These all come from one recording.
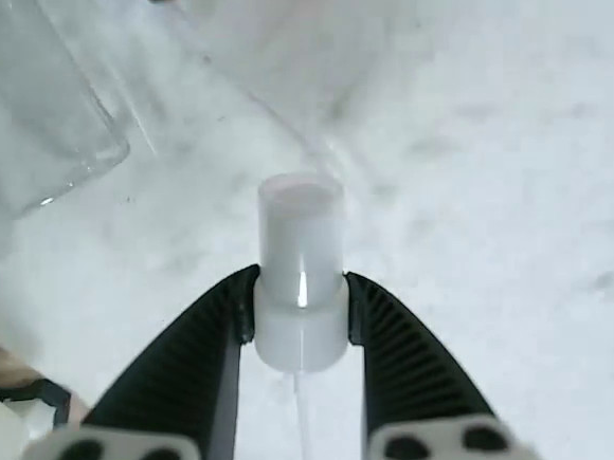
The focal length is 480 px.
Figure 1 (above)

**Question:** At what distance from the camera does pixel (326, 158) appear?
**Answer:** 15.7 cm

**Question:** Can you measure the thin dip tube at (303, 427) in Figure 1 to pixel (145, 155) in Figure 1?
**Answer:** 13.6 cm

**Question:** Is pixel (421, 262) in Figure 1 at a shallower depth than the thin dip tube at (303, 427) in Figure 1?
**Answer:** yes

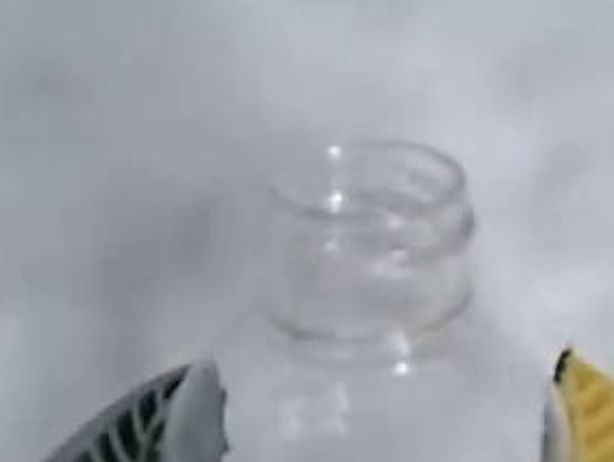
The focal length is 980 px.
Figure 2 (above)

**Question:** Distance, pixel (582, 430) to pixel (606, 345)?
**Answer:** 2.8 cm

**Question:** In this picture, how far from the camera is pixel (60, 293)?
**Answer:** 13.6 cm

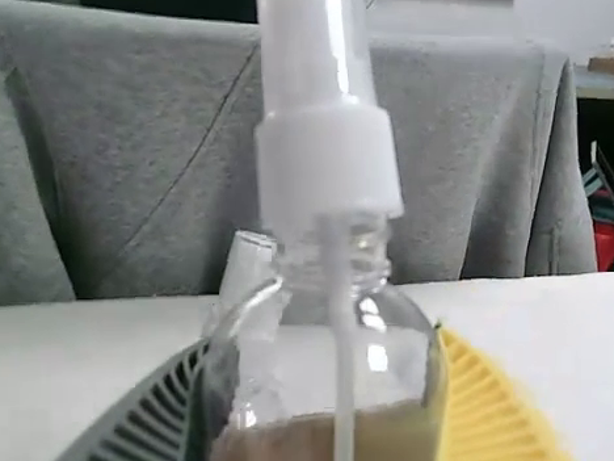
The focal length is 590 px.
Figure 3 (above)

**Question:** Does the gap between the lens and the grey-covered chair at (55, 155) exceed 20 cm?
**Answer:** yes

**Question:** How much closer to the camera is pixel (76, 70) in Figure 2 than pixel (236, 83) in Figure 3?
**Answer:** 23.6 cm

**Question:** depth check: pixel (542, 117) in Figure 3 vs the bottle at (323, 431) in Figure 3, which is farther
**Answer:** pixel (542, 117) in Figure 3

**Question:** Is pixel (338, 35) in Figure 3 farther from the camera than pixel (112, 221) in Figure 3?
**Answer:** no

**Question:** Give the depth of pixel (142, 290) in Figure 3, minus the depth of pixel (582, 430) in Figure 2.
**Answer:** 30.8 cm

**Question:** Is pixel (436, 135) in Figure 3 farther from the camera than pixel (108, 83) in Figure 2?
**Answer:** yes

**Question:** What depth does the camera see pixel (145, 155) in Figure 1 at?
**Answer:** 16.5 cm

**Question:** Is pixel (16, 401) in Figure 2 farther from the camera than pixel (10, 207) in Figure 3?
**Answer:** no

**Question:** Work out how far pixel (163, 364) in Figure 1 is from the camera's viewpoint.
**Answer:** 9.9 cm

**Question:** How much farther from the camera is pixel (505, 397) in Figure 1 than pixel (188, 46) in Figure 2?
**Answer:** 6.8 cm

